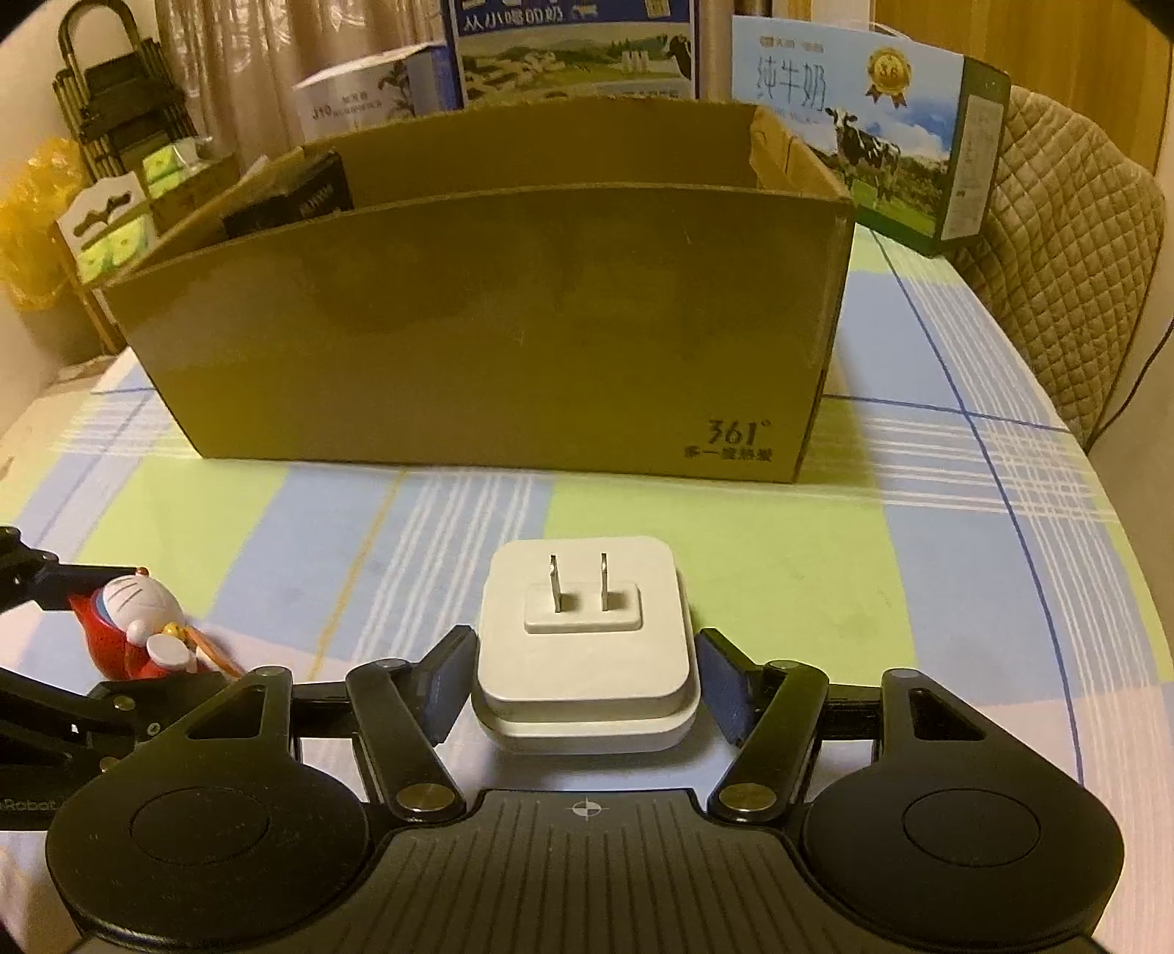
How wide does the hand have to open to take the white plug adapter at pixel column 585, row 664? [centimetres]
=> Approx. 5.0 cm
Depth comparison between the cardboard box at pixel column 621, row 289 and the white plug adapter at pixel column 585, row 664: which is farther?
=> The cardboard box
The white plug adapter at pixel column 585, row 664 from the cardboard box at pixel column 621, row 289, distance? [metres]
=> Approx. 0.117 m
